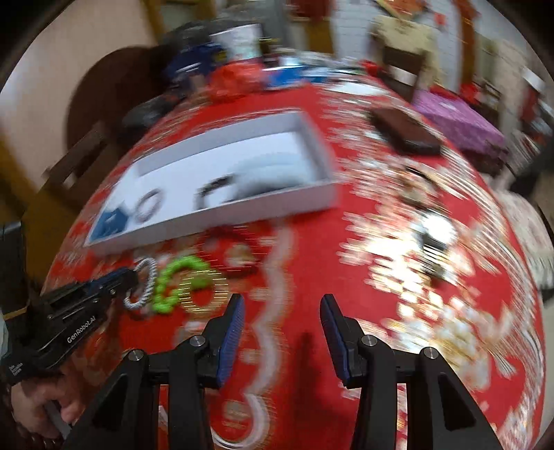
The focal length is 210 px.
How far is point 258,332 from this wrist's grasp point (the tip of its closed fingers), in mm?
38

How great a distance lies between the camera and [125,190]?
12.36 inches

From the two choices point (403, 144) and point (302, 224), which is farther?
point (403, 144)

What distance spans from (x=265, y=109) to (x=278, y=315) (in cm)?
47.6

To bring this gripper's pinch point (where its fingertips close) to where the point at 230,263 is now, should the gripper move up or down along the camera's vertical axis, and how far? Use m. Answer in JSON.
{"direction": "up", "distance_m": 0.020}

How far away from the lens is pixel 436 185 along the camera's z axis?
0.202 meters

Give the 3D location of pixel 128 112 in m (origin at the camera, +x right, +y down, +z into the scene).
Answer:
(-0.698, -0.624, 0.663)

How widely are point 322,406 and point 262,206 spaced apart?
6.81 inches

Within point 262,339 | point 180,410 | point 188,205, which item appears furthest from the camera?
point 188,205

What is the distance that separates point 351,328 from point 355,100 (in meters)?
0.532

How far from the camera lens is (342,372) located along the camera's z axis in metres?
0.065

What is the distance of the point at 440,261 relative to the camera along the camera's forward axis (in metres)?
0.145

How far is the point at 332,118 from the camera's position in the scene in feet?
1.138

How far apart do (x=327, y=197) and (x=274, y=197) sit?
51 mm

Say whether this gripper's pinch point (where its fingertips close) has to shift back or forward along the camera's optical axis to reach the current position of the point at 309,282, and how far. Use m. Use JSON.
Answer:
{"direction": "forward", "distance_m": 0.037}

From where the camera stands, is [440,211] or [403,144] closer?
[440,211]

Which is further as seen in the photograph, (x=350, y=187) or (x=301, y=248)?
(x=350, y=187)

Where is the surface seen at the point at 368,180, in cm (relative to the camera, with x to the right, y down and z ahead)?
(10.4, -7.7, 22.5)

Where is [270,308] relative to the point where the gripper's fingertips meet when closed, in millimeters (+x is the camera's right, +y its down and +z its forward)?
(-8, 11, 30)

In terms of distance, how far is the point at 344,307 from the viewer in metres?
0.149

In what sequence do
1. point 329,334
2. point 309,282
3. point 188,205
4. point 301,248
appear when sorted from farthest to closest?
1. point 188,205
2. point 301,248
3. point 309,282
4. point 329,334

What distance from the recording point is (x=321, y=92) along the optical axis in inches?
18.73

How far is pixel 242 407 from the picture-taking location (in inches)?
4.58

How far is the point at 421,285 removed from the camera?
5.64 inches

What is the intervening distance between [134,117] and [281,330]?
103.8 centimetres

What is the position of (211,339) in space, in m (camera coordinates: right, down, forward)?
(-0.027, 0.038, 0.078)

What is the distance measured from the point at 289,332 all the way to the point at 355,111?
1.425ft
